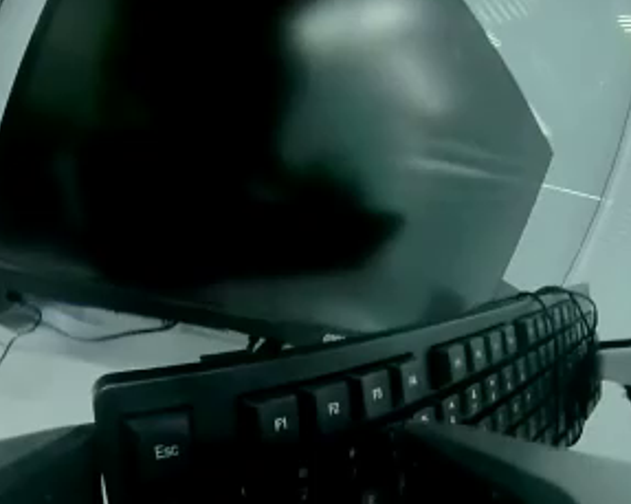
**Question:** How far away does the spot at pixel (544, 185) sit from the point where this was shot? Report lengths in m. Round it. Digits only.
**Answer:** 0.66

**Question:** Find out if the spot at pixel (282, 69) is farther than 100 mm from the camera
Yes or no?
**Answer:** Yes.

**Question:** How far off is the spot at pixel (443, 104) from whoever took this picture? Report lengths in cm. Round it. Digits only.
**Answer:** 30

